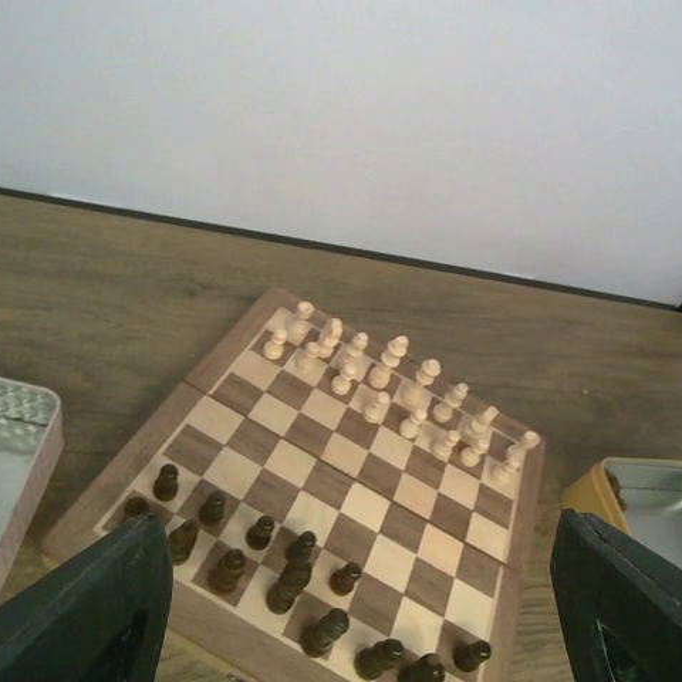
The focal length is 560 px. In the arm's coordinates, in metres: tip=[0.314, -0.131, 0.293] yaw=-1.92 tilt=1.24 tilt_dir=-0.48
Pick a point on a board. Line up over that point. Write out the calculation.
Board: pixel (257, 429)
Spot straight below the gripper: below the picture
Gap right in the picture ≈ 0.012 m
Gap up in the picture ≈ 0.200 m
Picture right, in the arm's axes = (cos(yaw), sin(yaw)) = (cos(-1.92), sin(-1.92)) = (-0.342, -0.940)
Picture up, in the arm's axes = (-sin(yaw), cos(yaw)) = (0.940, -0.342)
Move = gap right × picture right + gap up × picture up = 0.012 × (-0.342, -0.940) + 0.200 × (0.940, -0.342) = (0.184, -0.080) m
Goal = tip + move = (0.314, -0.131) + (0.184, -0.080) = (0.498, -0.211) m
Distance to move = √(0.184² + (-0.080)²) = 0.201 m
Lined up before the move (within 0.02 m)? 0.201 ≥ 0.02, so no
